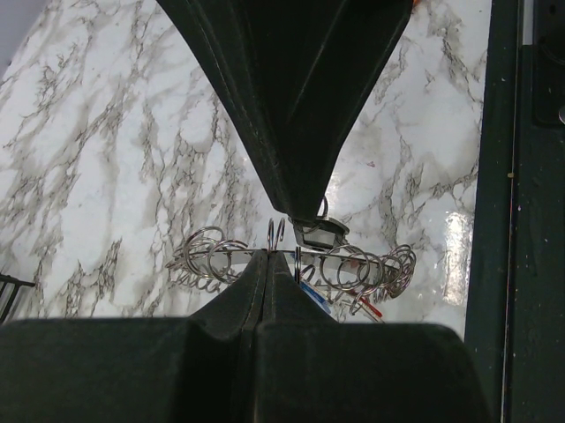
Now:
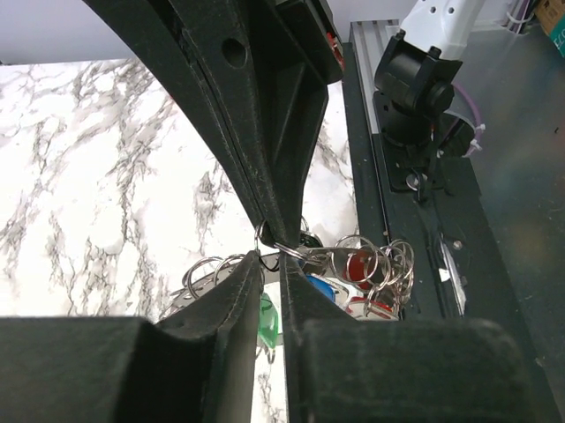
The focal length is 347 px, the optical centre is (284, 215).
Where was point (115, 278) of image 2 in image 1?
[201, 178]
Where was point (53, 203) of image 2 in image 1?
[148, 91]
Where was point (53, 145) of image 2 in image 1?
[150, 29]
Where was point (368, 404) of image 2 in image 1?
on the gripper
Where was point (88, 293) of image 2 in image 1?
[176, 187]
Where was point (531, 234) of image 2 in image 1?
out of view
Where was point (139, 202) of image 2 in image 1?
hidden
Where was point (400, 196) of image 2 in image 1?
[543, 133]
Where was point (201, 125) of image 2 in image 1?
moved
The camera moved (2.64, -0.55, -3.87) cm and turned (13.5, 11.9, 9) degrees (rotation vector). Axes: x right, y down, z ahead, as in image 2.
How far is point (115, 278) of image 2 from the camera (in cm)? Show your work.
Match in image 1: (201, 178)
Lens distortion: small
With the camera's turn undone = (201, 178) rotated by (-13.5, -11.9, -9) degrees = (120, 281)
Shift in x = 120 − 115 = 5 px, too small to triangulate
Estimated depth ≈ 42.1 cm
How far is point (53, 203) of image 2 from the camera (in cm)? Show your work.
Match in image 1: (148, 91)
Lens distortion: small
With the camera's turn undone = (148, 91) rotated by (-13.5, -11.9, -9) degrees = (53, 198)
Shift in y = 198 − 203 = -5 px, too small to triangulate
Estimated depth ≈ 49.1 cm
